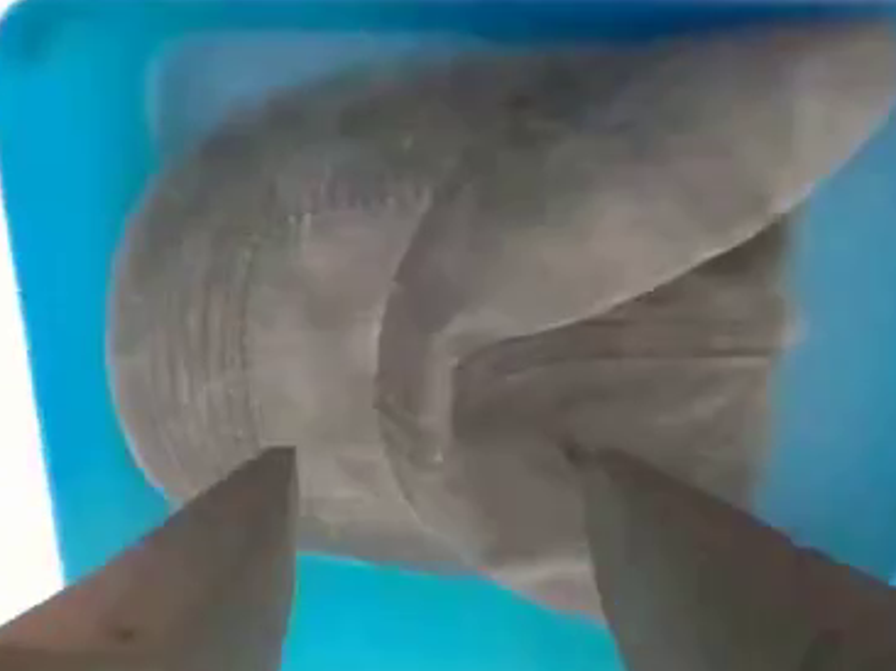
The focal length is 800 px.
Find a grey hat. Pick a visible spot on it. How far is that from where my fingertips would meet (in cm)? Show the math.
Where the fingertips would meet: pixel (450, 481), depth: about 10.9 cm
Grey hat: pixel (454, 341), depth: about 19.0 cm
Ahead = object depth - fingertip depth = 19.0 - 10.9 = 8.1 cm
Right of the fingertips: about 0.9 cm
Down from the fingertips: about -1.9 cm
Total distance = sqrt(ahead^2 + right^2 + down^2) = sqrt(8.1^2 + 0.9^2 + (-1.9)^2) = 8.4 cm
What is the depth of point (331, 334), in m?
0.198
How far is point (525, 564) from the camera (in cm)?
20.9
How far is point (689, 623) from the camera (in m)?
0.079
